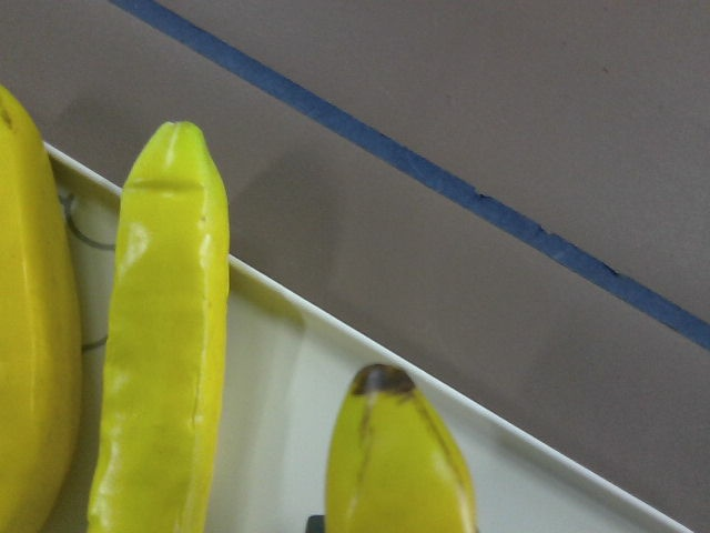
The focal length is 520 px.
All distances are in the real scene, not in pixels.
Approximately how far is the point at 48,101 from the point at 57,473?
141 mm

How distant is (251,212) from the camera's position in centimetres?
20.4

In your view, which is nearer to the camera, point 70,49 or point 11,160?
point 11,160

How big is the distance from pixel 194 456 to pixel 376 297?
0.087m

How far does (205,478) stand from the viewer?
161 millimetres

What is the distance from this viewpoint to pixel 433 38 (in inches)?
8.60

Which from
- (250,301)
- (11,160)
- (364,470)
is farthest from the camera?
(250,301)

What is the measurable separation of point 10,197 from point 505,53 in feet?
0.638

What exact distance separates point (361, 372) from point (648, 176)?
155 mm

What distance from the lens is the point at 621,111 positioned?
0.220 meters

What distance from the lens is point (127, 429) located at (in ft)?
0.509

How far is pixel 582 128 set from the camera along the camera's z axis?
0.714ft

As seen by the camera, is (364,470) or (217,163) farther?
(217,163)

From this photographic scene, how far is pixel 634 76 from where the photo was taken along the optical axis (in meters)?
0.222

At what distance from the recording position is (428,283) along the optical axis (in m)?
0.205

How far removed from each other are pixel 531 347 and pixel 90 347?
0.556 ft

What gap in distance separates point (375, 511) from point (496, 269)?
0.115 meters

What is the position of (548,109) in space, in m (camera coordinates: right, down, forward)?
(0.081, -0.067, 0.218)

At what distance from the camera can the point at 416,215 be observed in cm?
20.8

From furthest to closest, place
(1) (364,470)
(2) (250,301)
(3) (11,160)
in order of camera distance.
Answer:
1. (2) (250,301)
2. (3) (11,160)
3. (1) (364,470)

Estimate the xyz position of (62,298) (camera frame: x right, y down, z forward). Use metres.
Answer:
(-0.098, 0.010, 0.173)

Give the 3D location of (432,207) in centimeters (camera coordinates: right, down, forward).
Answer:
(3.1, -2.5, 20.9)
